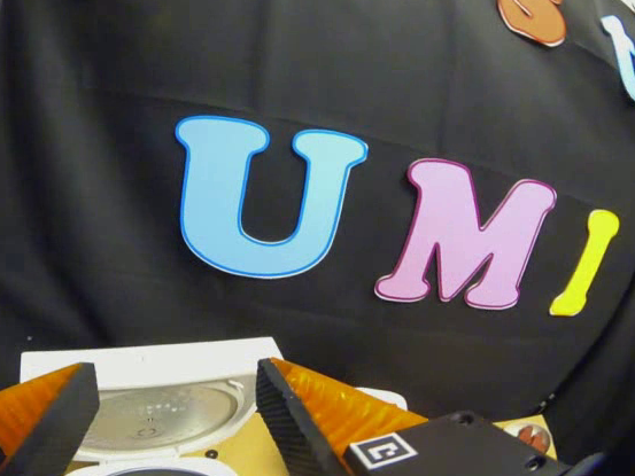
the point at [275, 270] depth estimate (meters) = 0.66
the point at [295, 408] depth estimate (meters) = 0.11
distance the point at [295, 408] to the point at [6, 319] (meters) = 0.85
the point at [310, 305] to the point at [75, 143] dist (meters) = 0.57
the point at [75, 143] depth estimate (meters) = 0.55
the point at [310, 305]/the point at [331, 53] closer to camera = point at [331, 53]
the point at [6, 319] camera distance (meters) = 0.60
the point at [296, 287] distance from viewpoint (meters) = 0.67
